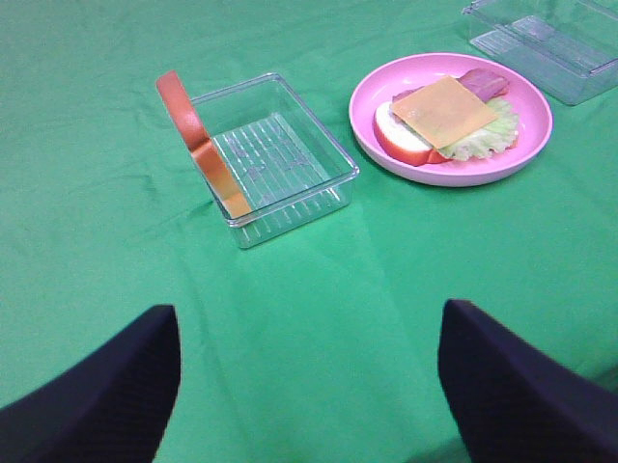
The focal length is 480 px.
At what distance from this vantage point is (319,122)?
482mm

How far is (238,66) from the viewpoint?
2.147 ft

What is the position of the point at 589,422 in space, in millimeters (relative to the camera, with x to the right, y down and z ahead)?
(40, 30, 68)

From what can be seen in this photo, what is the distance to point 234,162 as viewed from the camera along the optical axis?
1.720 feet

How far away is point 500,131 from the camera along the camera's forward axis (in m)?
0.492

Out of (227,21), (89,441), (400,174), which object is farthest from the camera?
(227,21)

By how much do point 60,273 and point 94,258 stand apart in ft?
0.101

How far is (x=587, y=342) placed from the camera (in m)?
0.369

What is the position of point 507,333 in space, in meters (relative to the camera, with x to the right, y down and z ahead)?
(0.041, 0.025, 0.099)

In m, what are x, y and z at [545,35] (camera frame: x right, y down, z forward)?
(0.323, -0.239, 0.654)

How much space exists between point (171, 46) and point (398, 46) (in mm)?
326

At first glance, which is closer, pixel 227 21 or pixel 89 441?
pixel 89 441

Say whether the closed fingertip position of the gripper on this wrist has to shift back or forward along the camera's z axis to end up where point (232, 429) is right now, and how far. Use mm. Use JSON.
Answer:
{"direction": "forward", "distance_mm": 220}

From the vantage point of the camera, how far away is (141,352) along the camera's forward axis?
0.096 metres

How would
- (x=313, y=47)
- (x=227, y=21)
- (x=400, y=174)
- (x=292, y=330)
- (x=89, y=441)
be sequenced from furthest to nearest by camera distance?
1. (x=227, y=21)
2. (x=313, y=47)
3. (x=400, y=174)
4. (x=292, y=330)
5. (x=89, y=441)

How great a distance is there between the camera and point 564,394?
7.6 cm

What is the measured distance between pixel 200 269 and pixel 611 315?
34.4cm

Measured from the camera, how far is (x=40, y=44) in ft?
2.376

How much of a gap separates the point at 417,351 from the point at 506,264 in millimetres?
118

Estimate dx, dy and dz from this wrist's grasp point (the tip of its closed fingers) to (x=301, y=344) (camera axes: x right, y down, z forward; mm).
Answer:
(-4, 75, 259)

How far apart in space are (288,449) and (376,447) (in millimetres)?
60

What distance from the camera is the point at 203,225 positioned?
468mm

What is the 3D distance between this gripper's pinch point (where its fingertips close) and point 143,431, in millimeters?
43

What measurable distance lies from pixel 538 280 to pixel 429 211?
0.111 metres

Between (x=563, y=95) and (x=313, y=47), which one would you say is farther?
(x=313, y=47)

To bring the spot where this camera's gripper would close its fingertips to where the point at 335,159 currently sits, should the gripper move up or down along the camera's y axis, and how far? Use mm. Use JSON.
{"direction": "up", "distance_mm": 82}

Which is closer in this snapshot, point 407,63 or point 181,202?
point 181,202
